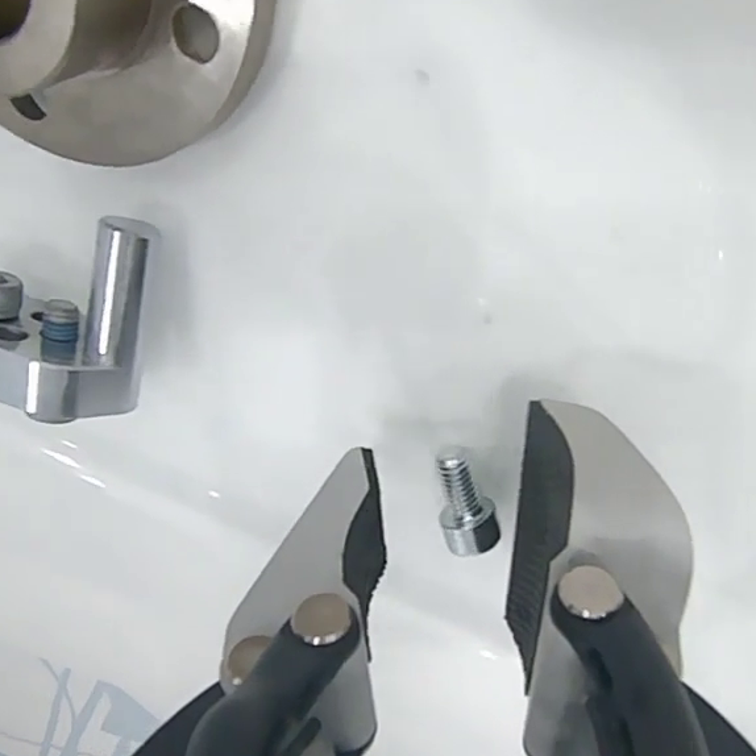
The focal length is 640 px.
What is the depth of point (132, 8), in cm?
7.7
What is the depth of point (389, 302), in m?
0.114
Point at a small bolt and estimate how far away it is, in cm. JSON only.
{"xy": [466, 519], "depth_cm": 13.5}
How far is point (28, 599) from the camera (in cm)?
19.9
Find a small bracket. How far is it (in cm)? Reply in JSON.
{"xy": [3, 360], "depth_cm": 10.7}
